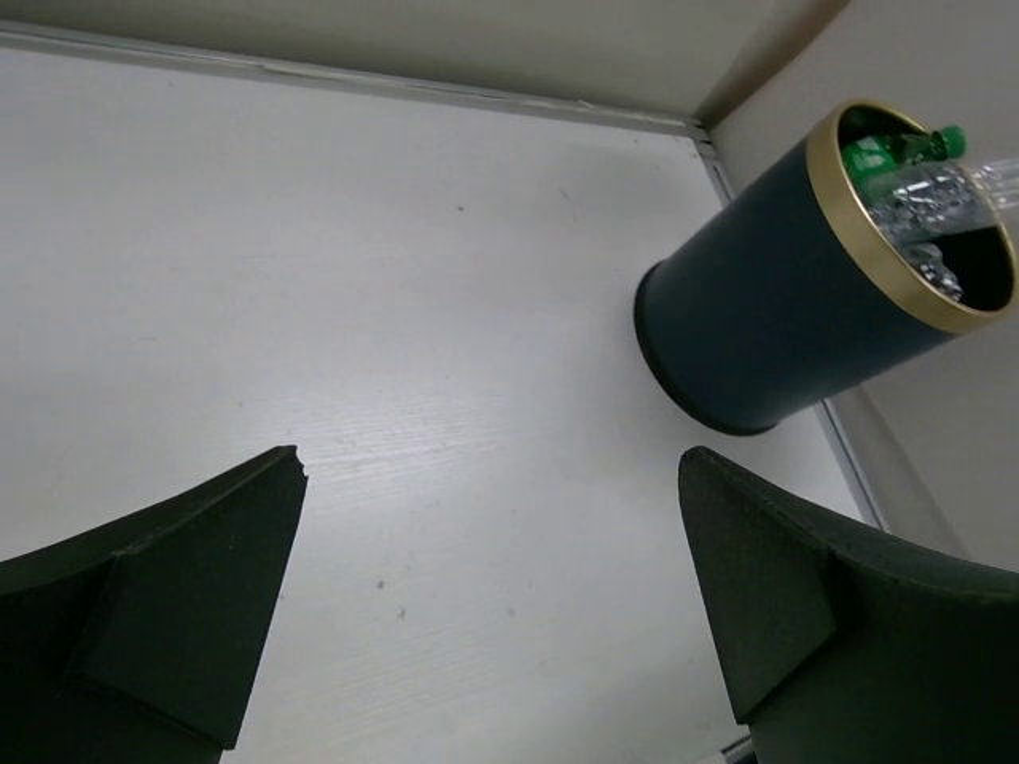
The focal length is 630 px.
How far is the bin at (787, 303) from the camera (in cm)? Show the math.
Actual span ≈ 20.3 cm
Opposite edges: (741, 194), (882, 369)
Span in the image = sqrt((882 - 741)^2 + (369 - 194)^2) = 225 px
Depth = focal length * actual span / span in the image = 630 * 20.3 / 225 = 56.8 cm
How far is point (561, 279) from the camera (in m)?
0.668
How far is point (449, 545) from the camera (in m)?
0.500
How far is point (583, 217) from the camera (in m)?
0.722
